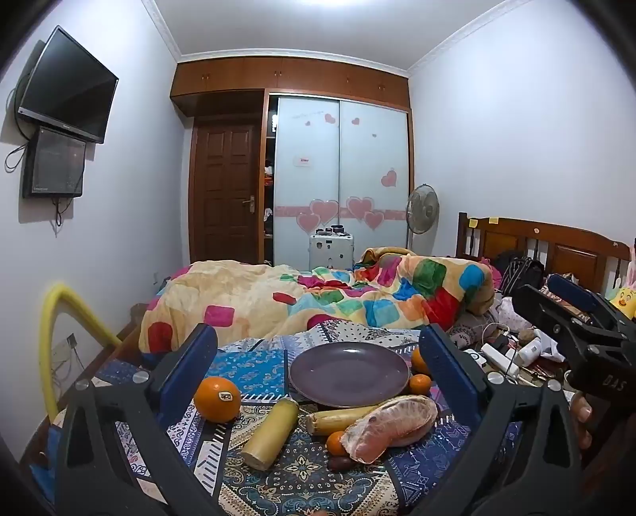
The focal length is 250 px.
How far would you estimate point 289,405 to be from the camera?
0.270 metres

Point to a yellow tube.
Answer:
(46, 337)

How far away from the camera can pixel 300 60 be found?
1.890 meters

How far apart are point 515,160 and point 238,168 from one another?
2656mm

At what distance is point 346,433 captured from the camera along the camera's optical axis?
8.23 inches

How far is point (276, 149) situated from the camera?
2095 mm

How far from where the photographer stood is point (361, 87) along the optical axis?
2.057 meters

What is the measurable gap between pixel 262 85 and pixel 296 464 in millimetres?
2568

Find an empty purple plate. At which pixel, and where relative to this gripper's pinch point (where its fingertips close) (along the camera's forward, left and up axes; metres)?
(349, 374), offset (0.242, -0.052, -0.163)

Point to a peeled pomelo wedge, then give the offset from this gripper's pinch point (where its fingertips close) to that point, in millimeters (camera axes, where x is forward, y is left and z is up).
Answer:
(391, 427), offset (79, -79, -152)

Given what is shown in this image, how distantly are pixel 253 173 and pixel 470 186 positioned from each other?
2207 mm

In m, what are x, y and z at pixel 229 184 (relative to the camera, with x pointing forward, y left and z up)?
(2.590, 1.017, 0.815)

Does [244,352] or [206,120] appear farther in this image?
[206,120]

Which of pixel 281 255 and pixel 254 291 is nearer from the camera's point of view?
pixel 254 291

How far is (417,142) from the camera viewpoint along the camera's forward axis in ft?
7.162

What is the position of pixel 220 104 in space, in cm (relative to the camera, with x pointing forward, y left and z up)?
(212.9, 107.5, 164.7)

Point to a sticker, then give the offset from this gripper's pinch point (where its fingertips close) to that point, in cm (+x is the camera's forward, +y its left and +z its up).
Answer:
(226, 397), offset (11.9, 11.4, -14.0)

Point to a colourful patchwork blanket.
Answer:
(318, 297)

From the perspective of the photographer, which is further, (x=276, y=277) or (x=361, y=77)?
(x=361, y=77)

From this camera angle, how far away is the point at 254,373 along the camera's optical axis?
379 millimetres

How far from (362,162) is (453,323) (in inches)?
75.26

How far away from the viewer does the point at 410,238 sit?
224.8 cm
